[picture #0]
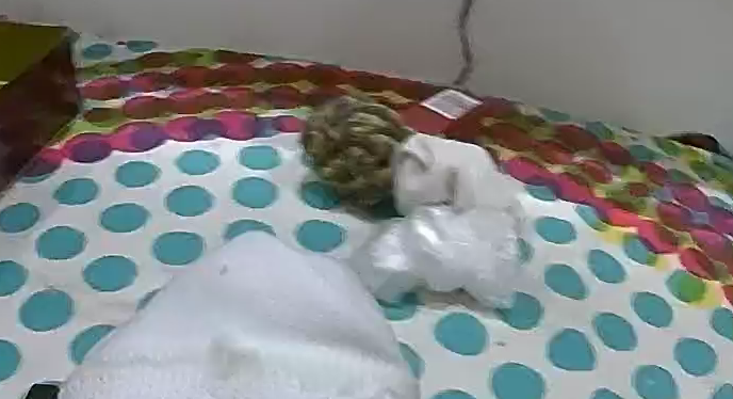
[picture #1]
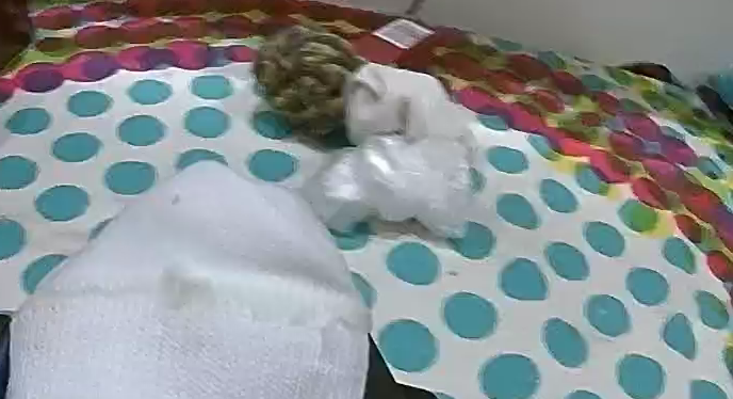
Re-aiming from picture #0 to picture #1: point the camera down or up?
down

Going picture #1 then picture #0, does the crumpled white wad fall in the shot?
yes

